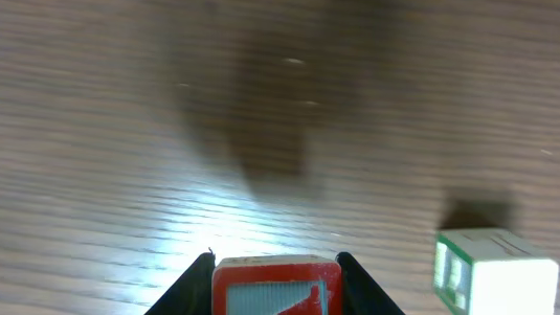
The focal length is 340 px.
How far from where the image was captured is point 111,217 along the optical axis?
14.1cm

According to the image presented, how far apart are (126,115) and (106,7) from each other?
0.041 metres

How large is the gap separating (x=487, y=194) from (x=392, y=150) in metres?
0.048

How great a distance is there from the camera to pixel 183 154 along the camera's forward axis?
13.9cm

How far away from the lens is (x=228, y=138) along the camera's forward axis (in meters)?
0.139

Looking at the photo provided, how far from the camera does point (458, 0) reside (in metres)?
0.134

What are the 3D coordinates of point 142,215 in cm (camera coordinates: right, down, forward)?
(-5.8, 2.4, 14.2)

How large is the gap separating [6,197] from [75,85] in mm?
56

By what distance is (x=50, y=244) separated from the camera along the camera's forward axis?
0.142 meters

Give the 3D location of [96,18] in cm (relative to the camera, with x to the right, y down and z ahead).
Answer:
(-7.0, -5.3, 12.7)

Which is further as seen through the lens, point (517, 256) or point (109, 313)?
point (109, 313)

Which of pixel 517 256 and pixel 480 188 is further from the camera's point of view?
pixel 480 188

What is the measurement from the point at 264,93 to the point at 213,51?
2.6 centimetres

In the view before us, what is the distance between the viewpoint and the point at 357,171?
0.474ft

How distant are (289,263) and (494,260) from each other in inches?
3.57

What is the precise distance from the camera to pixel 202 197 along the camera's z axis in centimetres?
14.2

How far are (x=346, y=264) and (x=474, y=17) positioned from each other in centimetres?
11.5

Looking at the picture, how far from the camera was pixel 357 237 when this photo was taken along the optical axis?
150mm

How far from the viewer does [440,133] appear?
14.4cm

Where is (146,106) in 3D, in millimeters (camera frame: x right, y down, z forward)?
(-53, -20, 134)
